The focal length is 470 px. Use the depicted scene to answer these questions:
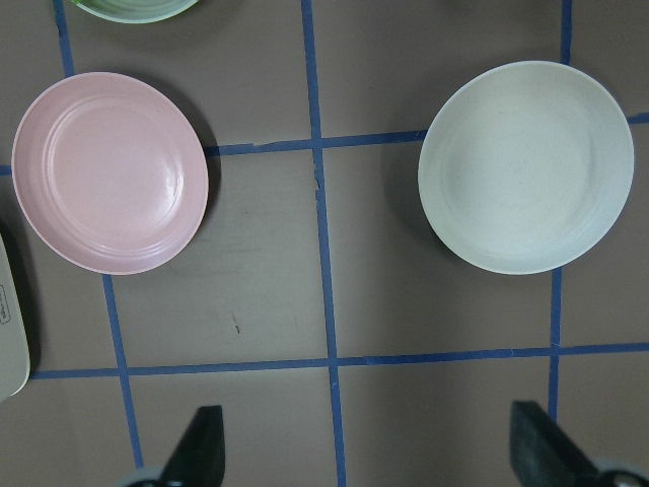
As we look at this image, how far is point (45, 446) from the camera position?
561 mm

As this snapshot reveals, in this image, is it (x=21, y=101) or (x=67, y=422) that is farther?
(x=67, y=422)

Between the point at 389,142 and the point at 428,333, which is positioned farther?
the point at 428,333

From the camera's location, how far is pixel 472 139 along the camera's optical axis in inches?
17.79

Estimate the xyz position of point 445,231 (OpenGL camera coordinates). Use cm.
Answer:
(11.7, 1.3, -46.3)

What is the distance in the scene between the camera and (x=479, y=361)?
0.511 m

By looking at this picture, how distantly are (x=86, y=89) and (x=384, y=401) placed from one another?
447 millimetres

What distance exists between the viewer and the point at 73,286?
51.7 centimetres

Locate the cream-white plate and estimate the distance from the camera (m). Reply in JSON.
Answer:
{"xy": [525, 165], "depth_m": 0.456}

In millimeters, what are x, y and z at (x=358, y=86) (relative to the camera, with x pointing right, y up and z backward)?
(30, 154, -456)

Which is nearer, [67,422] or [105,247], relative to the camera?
[105,247]

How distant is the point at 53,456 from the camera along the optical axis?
1.848 ft

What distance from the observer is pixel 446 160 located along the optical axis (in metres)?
0.456

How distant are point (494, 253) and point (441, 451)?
0.240 m

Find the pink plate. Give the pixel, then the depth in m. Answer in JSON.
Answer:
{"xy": [111, 169], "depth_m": 0.483}

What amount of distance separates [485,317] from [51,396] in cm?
50.1

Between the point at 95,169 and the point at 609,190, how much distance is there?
1.668ft

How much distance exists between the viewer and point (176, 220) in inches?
19.10

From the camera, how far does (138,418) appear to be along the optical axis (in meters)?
0.547
